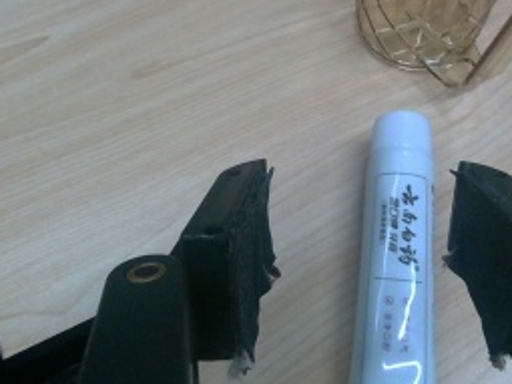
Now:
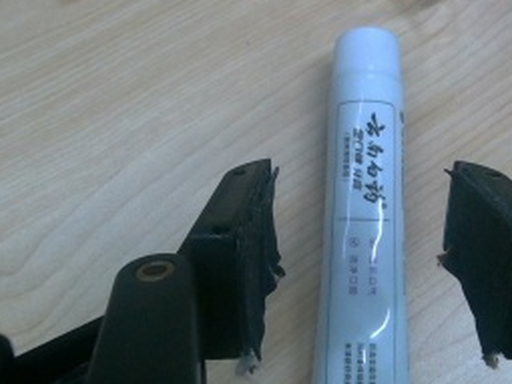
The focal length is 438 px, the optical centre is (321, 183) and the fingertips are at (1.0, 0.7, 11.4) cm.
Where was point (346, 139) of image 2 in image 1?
[383, 206]
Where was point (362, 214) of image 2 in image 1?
[396, 274]
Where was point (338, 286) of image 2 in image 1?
[372, 341]
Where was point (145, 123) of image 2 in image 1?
[198, 183]
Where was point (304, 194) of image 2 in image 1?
[339, 256]
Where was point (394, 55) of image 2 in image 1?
[427, 135]
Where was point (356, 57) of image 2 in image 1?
[393, 135]
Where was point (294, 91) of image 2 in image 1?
[333, 162]
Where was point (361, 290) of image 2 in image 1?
[394, 347]
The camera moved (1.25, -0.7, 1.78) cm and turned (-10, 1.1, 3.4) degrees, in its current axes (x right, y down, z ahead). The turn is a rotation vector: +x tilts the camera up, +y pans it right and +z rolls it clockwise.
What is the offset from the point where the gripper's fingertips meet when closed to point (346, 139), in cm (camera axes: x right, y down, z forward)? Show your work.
Match in image 1: (383, 206)
Lens distortion: small
With the camera's turn undone = (383, 206) rotated by (10, -1.1, -3.4) degrees = (374, 126)
Parallax in x = 374 − 346 = 28 px
Pixels from centre = 374 − 321 = 53 px
Depth = (focal length × move right − pixels from centre × move ahead) / parallax = (438 × 1.25 − 53 × 1.78) / 28 = (547.5 − 94.34) / 28 = 453.16 / 28 = 16.2 cm
Right of the camera = (x − centre x) × depth / focal length = (346 − 321) × 16.2 / 438 = 0.9 cm
Down from the camera = (y − centre y) × depth / focal length = (139 − 183) × 16.2 / 438 = -1.6 cm
Offset = (right, down, depth) − fingertips = (0.9, -1.6, 16.2) − (1.0, 0.7, 11.4) = (-0.1, -2.3, 4.8) cm
Would closing now pinch that exact spot? no
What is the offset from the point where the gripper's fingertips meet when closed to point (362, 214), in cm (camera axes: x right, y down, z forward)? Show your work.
Match in image 1: (396, 274)
Lens distortion: small
With the camera's turn undone = (396, 274) rotated by (10, -1.1, -3.4) degrees = (389, 192)
Parallax in x = 389 − 362 = 27 px
Pixels from centre = 389 − 321 = 68 px
Depth = (focal length × move right − pixels from centre × move ahead) / parallax = (438 × 1.25 − 68 × 1.78) / 27 = (547.5 − 121.04) / 27 = 426.46 / 27 = 15.8 cm
Right of the camera = (x − centre x) × depth / focal length = (362 − 321) × 15.8 / 438 = 1.5 cm
Down from the camera = (y − centre y) × depth / focal length = (214 − 183) × 15.8 / 438 = 1.1 cm
Offset = (right, down, depth) − fingertips = (1.5, 1.1, 15.8) − (1.0, 0.7, 11.4) = (0.5, 0.4, 4.4) cm
Would closing now pinch that exact spot? no
